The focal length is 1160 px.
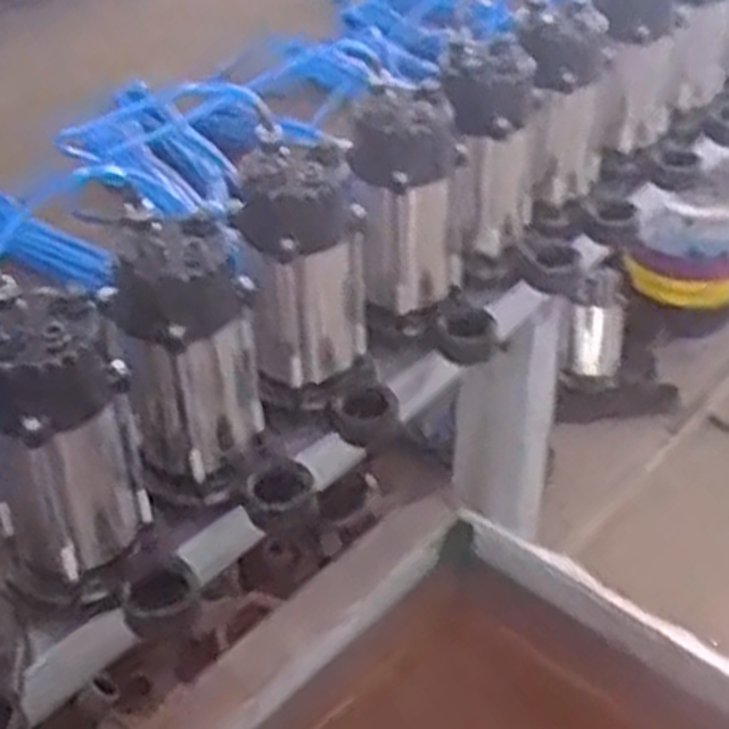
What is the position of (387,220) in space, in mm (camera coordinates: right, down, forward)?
(20, -130, 1040)

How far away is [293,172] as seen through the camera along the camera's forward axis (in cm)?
90.5

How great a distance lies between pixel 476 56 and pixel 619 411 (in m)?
1.138

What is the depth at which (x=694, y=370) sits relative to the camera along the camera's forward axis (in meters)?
2.158

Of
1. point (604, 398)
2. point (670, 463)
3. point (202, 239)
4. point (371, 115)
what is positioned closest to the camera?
point (202, 239)

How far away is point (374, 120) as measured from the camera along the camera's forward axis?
99.3cm

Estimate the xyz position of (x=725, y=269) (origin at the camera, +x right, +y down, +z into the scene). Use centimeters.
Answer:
(67.2, -17.8, 219.8)

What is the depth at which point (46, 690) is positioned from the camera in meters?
0.864

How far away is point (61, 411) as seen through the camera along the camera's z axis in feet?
2.542

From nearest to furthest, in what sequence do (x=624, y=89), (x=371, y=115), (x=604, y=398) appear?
(x=371, y=115)
(x=624, y=89)
(x=604, y=398)

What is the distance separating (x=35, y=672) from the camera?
85.2cm

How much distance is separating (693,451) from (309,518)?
0.629 metres

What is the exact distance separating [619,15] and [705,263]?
1001 mm

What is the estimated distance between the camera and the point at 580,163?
4.003 ft

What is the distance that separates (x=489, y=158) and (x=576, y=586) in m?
0.411

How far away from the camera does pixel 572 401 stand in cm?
216.2

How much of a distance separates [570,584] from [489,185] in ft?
1.301

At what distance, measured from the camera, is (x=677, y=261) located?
2.190 meters

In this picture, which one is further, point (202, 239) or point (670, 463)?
point (670, 463)

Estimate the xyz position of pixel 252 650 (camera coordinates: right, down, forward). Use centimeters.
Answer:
(-8.1, 20.4, 84.6)

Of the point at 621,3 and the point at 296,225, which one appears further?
the point at 621,3

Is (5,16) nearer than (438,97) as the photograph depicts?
No

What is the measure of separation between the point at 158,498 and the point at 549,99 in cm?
53.7
